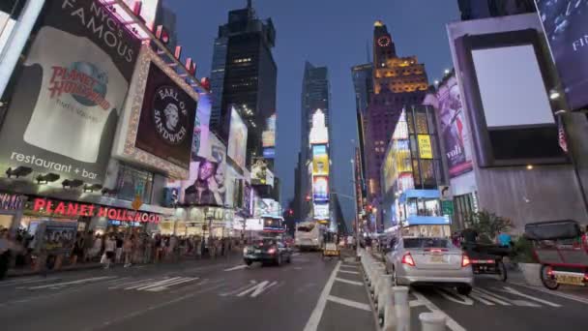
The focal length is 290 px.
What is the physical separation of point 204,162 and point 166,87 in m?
20.4

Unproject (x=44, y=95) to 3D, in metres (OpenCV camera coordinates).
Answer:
(-15.53, -4.37, 18.27)

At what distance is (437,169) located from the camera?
2025 inches

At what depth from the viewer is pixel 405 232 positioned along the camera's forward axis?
54.8 m

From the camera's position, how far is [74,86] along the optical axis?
20203mm

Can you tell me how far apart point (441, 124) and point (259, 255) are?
3936 cm

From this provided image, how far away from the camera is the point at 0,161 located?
1602 cm

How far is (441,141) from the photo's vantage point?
5175 cm

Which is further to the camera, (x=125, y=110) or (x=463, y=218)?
(x=463, y=218)

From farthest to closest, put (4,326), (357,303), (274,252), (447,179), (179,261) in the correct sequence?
(447,179) → (179,261) → (274,252) → (357,303) → (4,326)

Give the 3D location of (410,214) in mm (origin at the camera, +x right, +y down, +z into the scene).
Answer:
(20227, 8477, 50844)

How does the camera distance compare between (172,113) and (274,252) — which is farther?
(172,113)

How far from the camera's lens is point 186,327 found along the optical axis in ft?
17.0

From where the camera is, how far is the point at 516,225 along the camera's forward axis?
3047cm

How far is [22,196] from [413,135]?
173 feet

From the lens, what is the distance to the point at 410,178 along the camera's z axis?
52.8 meters

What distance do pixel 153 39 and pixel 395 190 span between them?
177 ft

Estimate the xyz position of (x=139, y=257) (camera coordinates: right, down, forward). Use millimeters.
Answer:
(-10984, 6577, 20859)

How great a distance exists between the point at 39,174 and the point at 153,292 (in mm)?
14852

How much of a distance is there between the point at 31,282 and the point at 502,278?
18.1 meters

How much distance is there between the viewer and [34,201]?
59.3ft

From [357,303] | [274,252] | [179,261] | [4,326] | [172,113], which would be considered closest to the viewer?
[4,326]

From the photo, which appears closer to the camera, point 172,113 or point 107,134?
point 107,134
